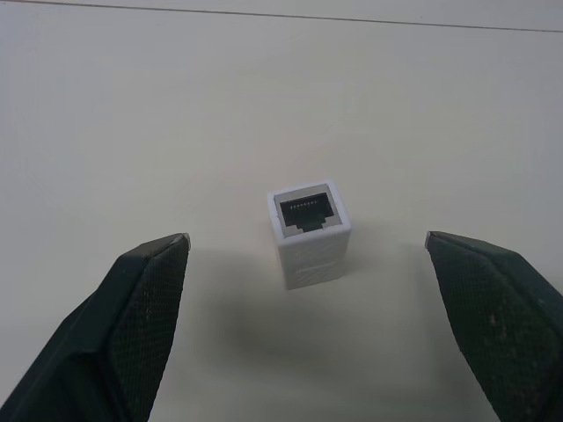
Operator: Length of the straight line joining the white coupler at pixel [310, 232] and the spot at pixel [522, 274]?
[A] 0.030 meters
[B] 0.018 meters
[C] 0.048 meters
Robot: [C]
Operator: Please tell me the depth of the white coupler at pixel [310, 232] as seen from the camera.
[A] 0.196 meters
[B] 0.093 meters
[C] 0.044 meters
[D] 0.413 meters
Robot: [B]
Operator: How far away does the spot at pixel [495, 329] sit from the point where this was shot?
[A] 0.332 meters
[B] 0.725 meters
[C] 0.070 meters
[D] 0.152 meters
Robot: [C]
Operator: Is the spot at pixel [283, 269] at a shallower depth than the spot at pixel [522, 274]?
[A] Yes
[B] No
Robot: [B]
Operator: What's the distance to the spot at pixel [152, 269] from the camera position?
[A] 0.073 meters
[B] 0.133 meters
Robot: [A]
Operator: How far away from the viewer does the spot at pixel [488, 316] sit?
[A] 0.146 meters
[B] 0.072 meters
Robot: [B]
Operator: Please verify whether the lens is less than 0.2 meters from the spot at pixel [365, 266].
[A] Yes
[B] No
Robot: [A]
